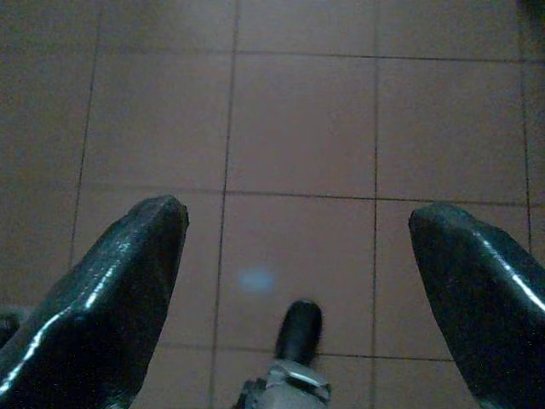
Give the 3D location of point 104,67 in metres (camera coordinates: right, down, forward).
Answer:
(-0.376, -0.296, 0.770)

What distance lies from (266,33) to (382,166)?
15.26 inches

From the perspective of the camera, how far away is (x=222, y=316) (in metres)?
0.672

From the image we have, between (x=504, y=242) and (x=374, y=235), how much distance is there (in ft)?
2.086

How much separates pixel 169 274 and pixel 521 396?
0.076m

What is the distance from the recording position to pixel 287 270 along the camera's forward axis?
0.682 metres

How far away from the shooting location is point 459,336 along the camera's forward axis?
76mm

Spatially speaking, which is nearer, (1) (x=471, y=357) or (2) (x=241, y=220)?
(1) (x=471, y=357)

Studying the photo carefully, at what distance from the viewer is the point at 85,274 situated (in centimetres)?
6.3

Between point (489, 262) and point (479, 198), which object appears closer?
point (489, 262)

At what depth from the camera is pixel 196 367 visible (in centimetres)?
65.8

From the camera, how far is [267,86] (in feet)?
2.436

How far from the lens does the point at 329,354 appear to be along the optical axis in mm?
655

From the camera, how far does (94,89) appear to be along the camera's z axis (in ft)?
2.492

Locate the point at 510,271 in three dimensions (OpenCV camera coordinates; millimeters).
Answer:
(44, 13, 63)

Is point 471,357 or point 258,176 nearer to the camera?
point 471,357

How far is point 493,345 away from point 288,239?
0.626 metres

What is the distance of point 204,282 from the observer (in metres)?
0.682

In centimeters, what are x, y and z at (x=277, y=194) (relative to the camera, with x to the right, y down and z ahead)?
(0.9, -1.1, 70.4)

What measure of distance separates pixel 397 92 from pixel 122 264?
2.504 ft

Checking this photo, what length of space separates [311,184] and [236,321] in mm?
308
